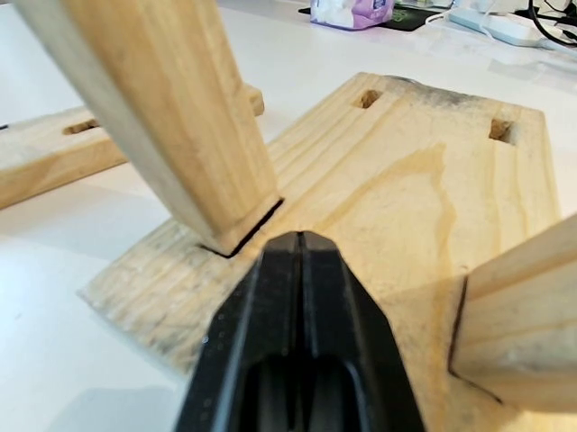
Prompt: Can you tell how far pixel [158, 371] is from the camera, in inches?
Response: Somewhere near 3.2 in.

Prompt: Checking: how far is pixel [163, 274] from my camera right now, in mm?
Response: Its depth is about 94 mm.

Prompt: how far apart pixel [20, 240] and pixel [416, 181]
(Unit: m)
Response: Straight line: 0.180 m.

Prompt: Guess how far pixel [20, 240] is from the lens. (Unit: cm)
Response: Looks like 12.1 cm.

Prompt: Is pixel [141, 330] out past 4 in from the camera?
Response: Nope.

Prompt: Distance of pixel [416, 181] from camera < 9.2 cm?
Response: Nope.

